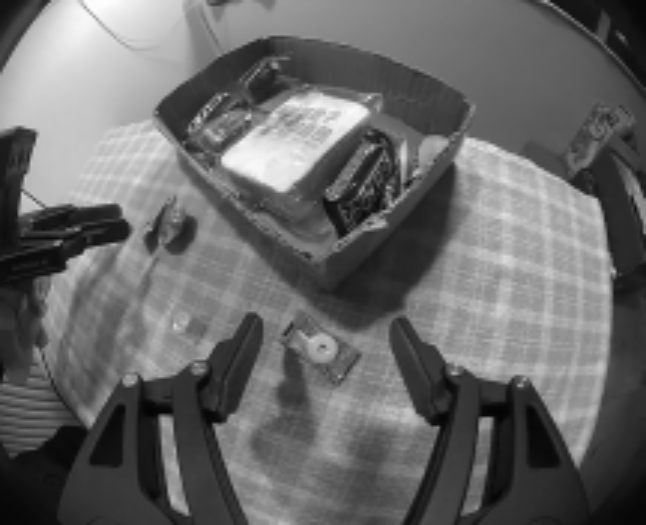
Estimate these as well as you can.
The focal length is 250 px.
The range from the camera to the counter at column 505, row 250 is fifteen centimetres.
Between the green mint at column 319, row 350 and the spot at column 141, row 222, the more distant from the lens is the spot at column 141, row 222.
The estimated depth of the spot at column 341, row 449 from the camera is twelve centimetres.
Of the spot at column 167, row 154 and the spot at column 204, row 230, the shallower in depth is the spot at column 204, row 230.
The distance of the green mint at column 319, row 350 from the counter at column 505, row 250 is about fifteen centimetres.
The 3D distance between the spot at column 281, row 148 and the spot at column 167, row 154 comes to eighteen centimetres.
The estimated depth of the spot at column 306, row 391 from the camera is fourteen centimetres.
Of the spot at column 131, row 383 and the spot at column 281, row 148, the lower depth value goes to the spot at column 131, row 383.
